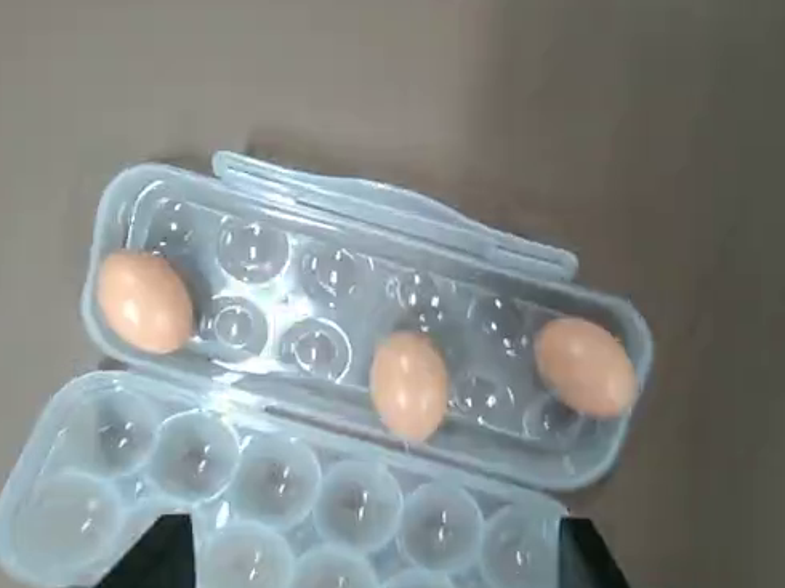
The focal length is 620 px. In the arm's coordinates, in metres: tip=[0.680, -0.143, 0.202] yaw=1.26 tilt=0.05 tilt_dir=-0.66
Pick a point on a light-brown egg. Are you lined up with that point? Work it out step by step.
Light-brown egg: at (407, 367)
Where the gripper would land: (407, 366)
Gap right in the image ≈ 0.000 m
Gap up in the image ≈ -0.001 m
Image right, in the arm's axes = (cos(yaw), sin(yaw)) = (cos(1.26), sin(1.26)) = (0.306, 0.952)
Image up, in the arm's axes = (-sin(yaw), cos(yaw)) = (-0.952, 0.306)
Move = gap right · image right + gap up · image up = 0.000 · (0.306, 0.952) + (-0.001) · (-0.952, 0.306) = (0.001, 0.000) m
Target = tip + move = (0.680, -0.143) + (0.001, 0.000) = (0.681, -0.143) m
Distance to move = √(0.001² + 0.000²) = 0.001 m
Lined up (within 0.02 m)? 0.001 < 0.02, so yes
